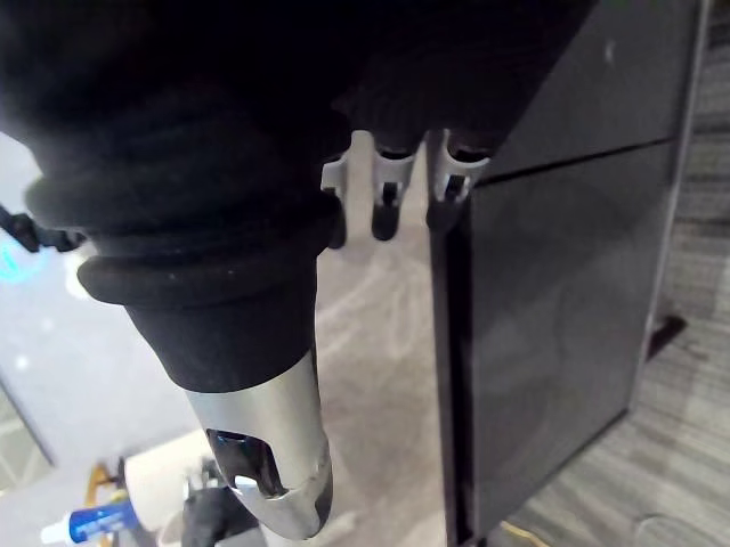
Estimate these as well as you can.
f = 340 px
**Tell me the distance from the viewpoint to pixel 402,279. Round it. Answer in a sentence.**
The scene depth at pixel 402,279 is 25cm.

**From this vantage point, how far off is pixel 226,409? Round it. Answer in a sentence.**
The scene depth at pixel 226,409 is 7cm.

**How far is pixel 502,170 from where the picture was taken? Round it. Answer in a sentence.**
The distance between the lens and pixel 502,170 is 28cm.

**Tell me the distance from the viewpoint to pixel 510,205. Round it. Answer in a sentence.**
The camera is separated from pixel 510,205 by 29cm.

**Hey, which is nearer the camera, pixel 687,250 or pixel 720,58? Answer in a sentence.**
Between pixel 720,58 and pixel 687,250, the nearer to the camera turns out to be pixel 720,58.

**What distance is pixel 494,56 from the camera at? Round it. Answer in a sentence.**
The distance from the camera to pixel 494,56 is 7cm.

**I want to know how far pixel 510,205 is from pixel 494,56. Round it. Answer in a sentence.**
Pixel 494,56 lies at a distance from pixel 510,205 of about 25cm.

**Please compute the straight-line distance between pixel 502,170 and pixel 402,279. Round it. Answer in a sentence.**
The distance from pixel 502,170 to pixel 402,279 is 13cm.

